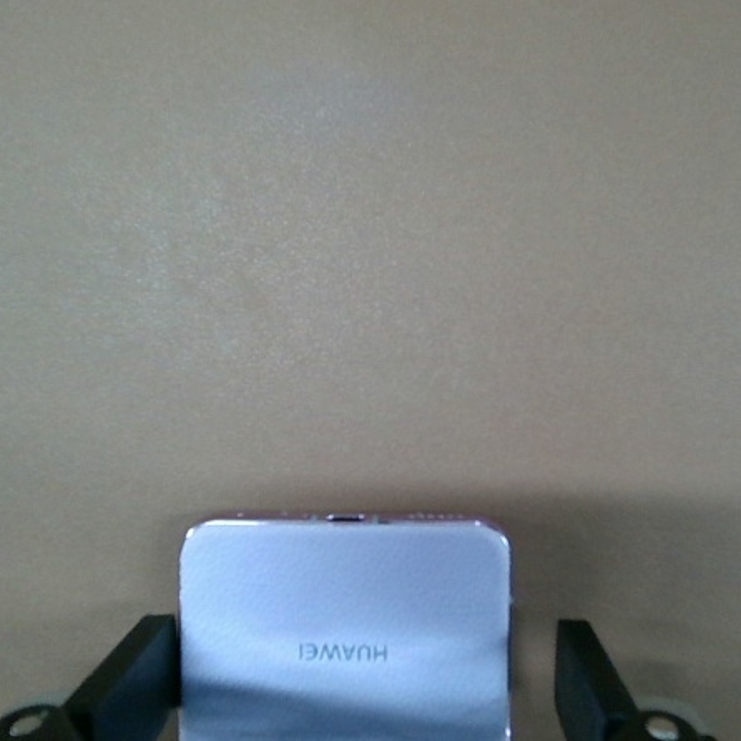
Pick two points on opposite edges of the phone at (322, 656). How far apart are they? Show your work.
Physical size ≈ 6.9 cm
Edge pixels: (181, 656), (507, 656)
Size in pixels = 507 − 181 = 326 px
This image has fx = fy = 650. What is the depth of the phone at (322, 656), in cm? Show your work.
Depth = focal length × physical size ÷ size in pixels = 650 × 6.9 ÷ 326 = 13.8 cm
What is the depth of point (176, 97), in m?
0.158
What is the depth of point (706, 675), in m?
0.159
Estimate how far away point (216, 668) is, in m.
0.136
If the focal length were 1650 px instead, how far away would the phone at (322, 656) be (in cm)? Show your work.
Depth = focal length × physical size ÷ size in pixels = 1650 × 6.9 ÷ 326 = 34.9 cm
